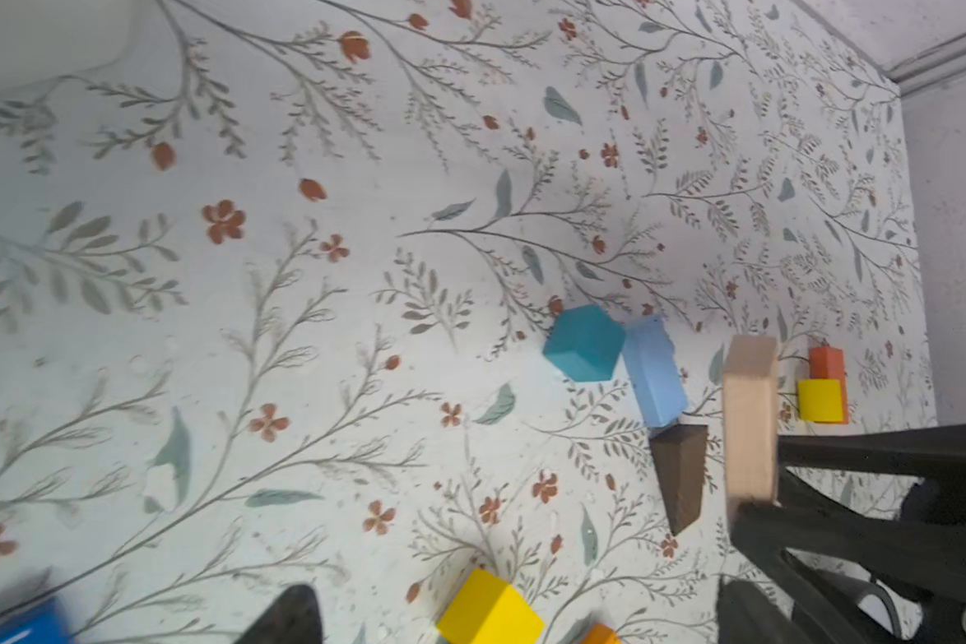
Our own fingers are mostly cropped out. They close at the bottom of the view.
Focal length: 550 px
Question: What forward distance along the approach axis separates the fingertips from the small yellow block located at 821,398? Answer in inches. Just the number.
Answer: 11.7

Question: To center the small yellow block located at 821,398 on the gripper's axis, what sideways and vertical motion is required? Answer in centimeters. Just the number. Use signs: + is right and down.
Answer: (+24.1, +17.9)

